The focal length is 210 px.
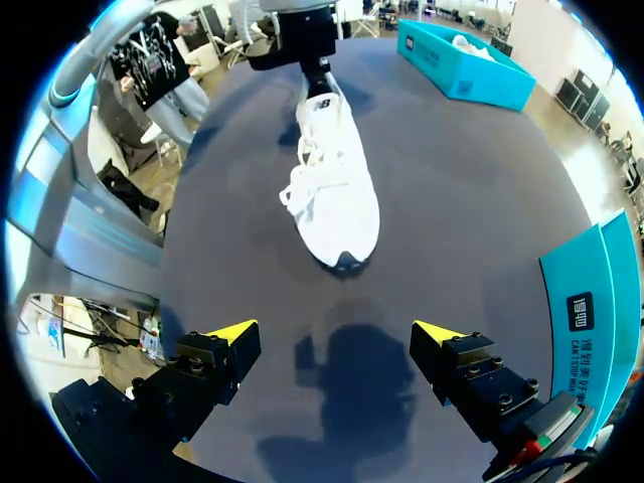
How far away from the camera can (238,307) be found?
0.254m

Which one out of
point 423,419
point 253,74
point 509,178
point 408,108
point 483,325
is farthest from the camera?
point 253,74

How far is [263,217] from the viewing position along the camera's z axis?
0.294 m

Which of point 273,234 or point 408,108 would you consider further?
point 408,108

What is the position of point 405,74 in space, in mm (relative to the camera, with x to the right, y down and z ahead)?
(187, -469, 410)

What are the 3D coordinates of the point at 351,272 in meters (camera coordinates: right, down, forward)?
(0.019, 0.030, 0.256)

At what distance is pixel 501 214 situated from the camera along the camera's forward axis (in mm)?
260

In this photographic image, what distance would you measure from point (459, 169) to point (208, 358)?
384 millimetres

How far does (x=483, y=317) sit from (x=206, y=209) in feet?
1.493

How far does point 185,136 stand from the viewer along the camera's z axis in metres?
1.060

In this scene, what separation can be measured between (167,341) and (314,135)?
384mm

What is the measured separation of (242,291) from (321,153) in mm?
201

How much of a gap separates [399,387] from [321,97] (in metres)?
0.371

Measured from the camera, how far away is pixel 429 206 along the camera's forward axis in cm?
27.6

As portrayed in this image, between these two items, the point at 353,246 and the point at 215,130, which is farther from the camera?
the point at 215,130

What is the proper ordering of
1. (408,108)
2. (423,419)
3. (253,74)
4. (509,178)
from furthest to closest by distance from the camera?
(253,74), (408,108), (509,178), (423,419)

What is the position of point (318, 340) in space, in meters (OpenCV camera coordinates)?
(-0.021, 0.110, 0.233)

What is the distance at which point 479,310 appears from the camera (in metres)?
0.222

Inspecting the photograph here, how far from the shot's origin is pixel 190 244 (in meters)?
0.294

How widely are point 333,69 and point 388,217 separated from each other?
495mm

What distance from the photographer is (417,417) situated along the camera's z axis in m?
0.186

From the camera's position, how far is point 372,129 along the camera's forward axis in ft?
1.101

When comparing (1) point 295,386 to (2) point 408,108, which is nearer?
(1) point 295,386
